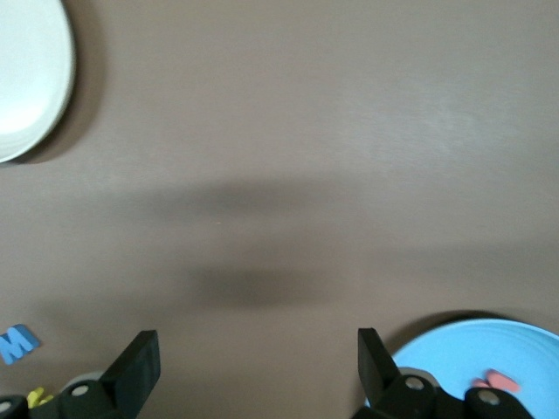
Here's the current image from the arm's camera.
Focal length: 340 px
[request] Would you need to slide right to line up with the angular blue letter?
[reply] No
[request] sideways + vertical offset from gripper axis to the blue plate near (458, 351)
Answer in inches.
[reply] 6.5 inches to the right, then 3.0 inches down
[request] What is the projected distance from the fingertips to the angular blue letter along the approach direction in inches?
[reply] 6.8 inches
